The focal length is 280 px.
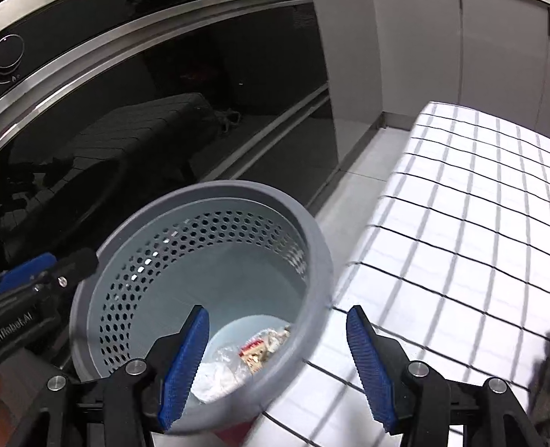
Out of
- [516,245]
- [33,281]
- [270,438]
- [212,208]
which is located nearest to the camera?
[33,281]

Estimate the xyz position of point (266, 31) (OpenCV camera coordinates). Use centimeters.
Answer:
(-1.7, -39.3, 48.4)

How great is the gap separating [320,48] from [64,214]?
0.694 m

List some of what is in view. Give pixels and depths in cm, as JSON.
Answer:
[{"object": "tissue", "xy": [216, 383], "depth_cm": 36.4}, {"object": "wrapper", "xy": [255, 350], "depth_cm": 38.6}, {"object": "black-checked white cloth", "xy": [484, 232], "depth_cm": 22.1}]

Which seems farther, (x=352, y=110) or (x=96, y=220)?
(x=352, y=110)

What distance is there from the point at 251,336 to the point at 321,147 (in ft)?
1.870

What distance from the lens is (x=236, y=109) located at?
49.5 centimetres

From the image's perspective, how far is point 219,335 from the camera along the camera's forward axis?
18.00 inches

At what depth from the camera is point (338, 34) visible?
0.696 meters

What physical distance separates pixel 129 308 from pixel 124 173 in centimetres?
18.6

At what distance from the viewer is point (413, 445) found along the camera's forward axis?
0.043m

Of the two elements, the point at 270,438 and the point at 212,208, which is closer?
the point at 270,438

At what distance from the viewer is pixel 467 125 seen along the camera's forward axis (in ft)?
1.168

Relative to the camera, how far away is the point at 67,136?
27.3cm

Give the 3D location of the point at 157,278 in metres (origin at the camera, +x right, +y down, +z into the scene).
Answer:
(-0.159, 0.072, 0.358)

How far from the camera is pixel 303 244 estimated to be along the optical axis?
0.832 ft

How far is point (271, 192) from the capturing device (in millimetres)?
287

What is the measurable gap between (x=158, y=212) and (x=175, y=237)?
44 millimetres
